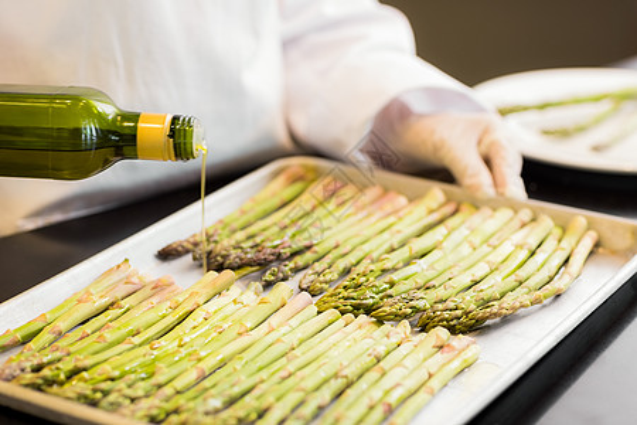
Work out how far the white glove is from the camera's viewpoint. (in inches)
43.6
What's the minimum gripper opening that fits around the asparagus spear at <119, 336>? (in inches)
0.4
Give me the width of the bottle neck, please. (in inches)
1.2
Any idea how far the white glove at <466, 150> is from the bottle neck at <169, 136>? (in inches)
13.6
